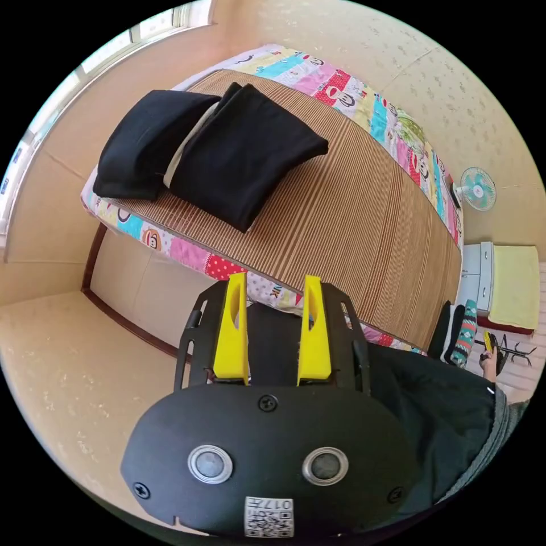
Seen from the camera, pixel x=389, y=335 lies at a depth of 44.8 cm.
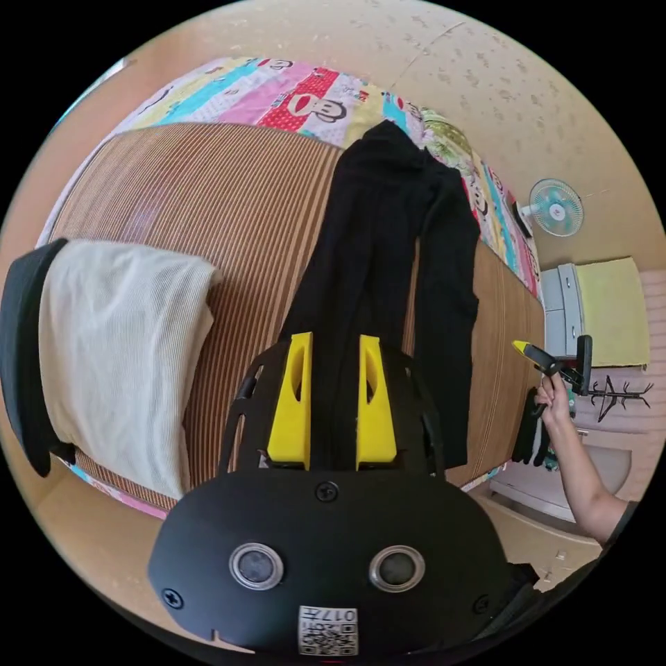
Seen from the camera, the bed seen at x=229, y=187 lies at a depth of 20.9 cm.
